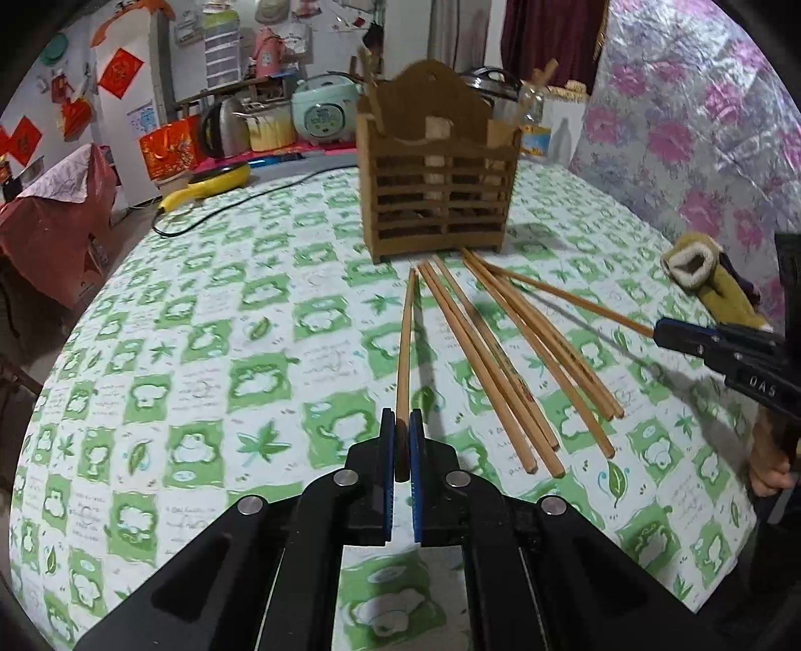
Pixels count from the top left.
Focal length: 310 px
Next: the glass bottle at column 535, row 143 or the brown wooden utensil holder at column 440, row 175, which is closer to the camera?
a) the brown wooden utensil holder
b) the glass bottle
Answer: a
